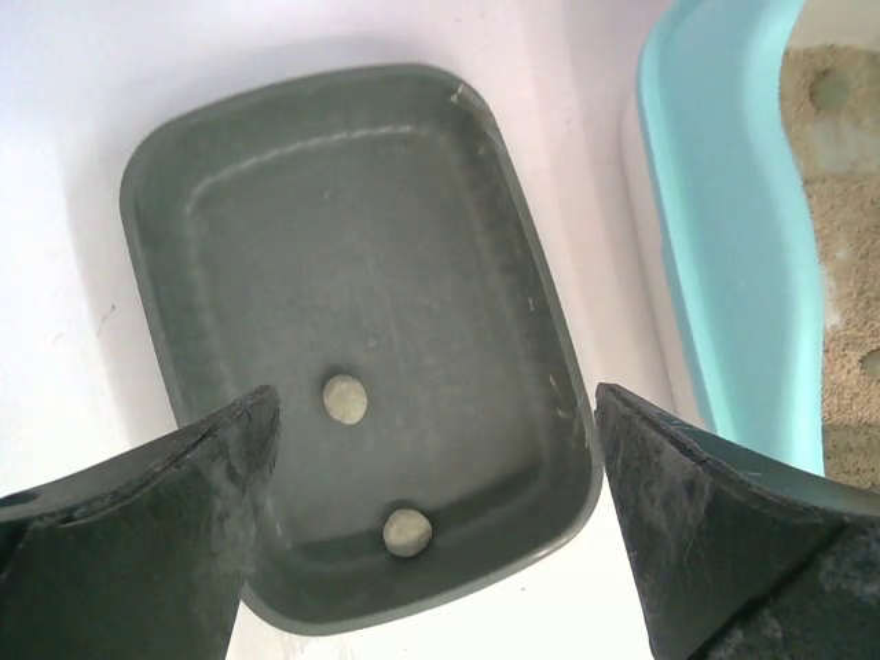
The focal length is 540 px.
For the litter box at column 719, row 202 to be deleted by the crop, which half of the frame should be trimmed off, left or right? Right.
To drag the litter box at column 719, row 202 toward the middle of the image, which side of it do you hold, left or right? Left.
